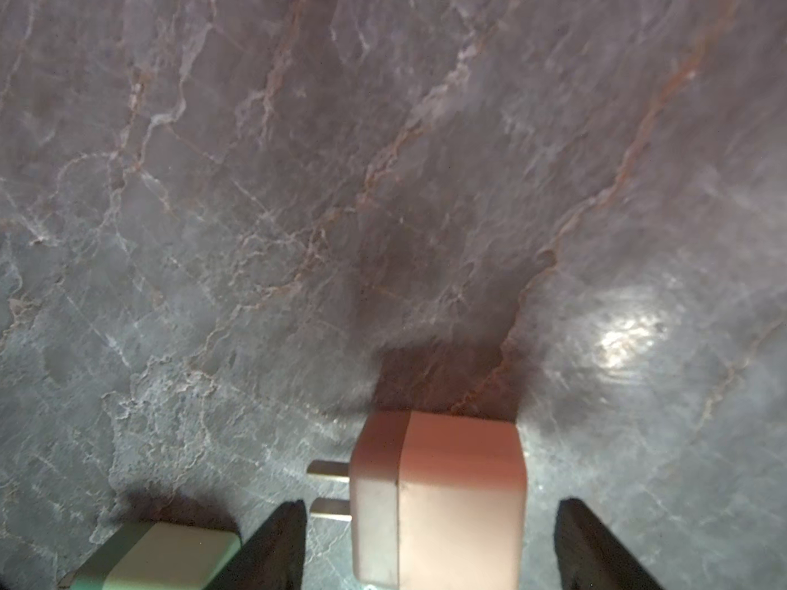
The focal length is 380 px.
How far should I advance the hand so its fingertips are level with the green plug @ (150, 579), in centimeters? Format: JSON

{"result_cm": 1.0}

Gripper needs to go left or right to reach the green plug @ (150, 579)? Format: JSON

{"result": "left"}

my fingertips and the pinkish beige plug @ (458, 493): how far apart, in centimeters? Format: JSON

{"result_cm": 1.1}

